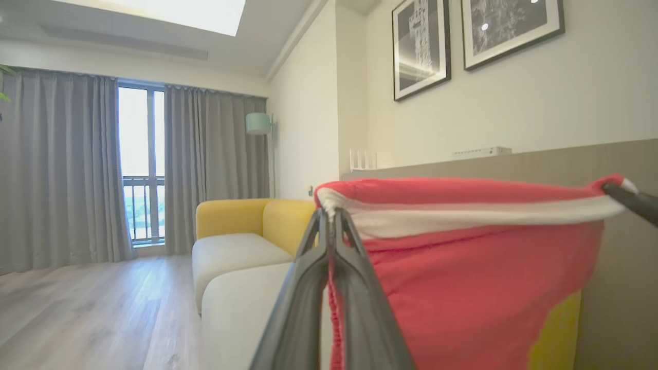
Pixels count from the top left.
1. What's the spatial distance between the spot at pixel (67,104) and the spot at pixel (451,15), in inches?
139.5 inches.
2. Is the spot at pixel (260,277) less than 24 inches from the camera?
Nope.
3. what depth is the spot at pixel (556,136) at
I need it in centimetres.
93.8 centimetres.
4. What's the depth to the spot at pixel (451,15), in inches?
51.7 inches.
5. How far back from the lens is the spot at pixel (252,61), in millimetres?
2975 millimetres.
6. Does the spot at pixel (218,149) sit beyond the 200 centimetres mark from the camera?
Yep.
